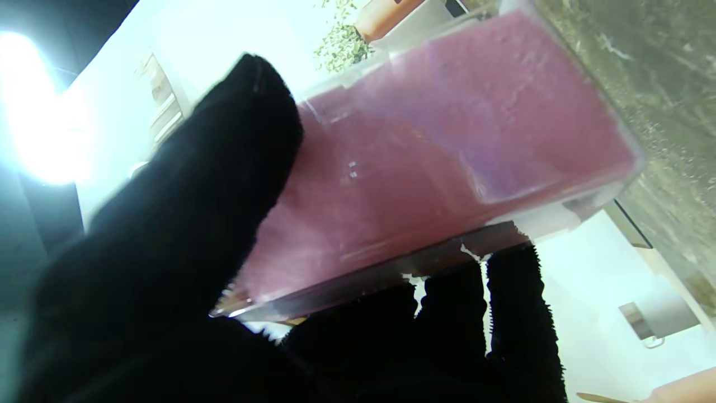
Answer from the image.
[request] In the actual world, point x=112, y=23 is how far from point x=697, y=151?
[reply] 388.9cm
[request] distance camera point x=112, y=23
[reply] 271.8cm
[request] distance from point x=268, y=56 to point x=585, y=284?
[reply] 75.6cm
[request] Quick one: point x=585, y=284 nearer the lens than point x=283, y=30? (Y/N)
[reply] Y
